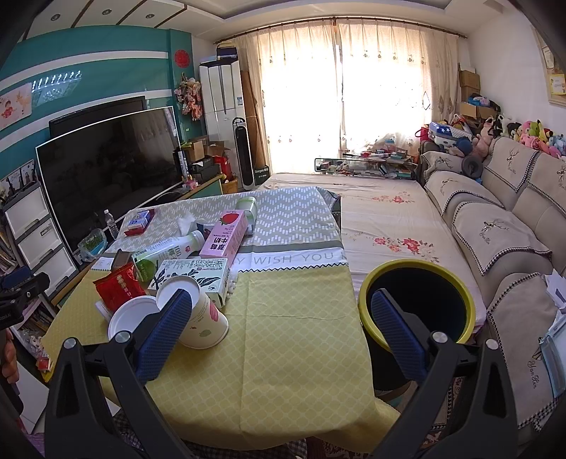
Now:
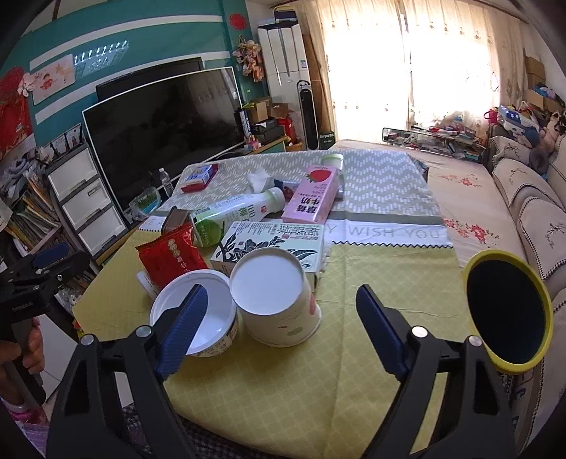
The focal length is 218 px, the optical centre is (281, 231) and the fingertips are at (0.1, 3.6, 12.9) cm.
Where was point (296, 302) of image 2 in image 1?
[195, 308]
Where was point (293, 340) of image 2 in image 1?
[207, 342]
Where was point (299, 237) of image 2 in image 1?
[208, 268]
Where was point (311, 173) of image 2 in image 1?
[223, 217]
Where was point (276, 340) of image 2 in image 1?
[194, 342]
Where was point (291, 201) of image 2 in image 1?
[206, 241]
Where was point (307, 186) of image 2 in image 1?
[219, 228]
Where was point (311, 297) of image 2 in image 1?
[210, 307]
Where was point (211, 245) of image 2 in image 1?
[149, 279]
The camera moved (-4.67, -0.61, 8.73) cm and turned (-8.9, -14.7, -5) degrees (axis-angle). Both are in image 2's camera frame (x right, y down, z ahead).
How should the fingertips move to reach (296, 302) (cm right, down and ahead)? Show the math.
In image 1: (195, 308)
Lens distortion: too large to triangulate
Depth ≈ 13.9 cm
Right of the camera ≈ 1.1 cm
Down from the camera ≈ 4.7 cm
Offset = (right, down, depth) − fingertips = (1.1, 4.7, 13.9) − (0.1, 3.6, 12.9) = (1.0, 1.1, 1.0) cm
Between the fingers? maybe
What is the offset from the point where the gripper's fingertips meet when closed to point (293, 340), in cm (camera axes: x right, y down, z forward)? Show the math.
In image 1: (207, 342)
Lens distortion: too large to triangulate
Depth ≈ 17.6 cm
Right of the camera ≈ 1.1 cm
Down from the camera ≈ 9.7 cm
Offset = (right, down, depth) − fingertips = (1.1, 9.7, 17.6) − (0.1, 3.6, 12.9) = (1.0, 6.1, 4.7) cm
Between the fingers? no
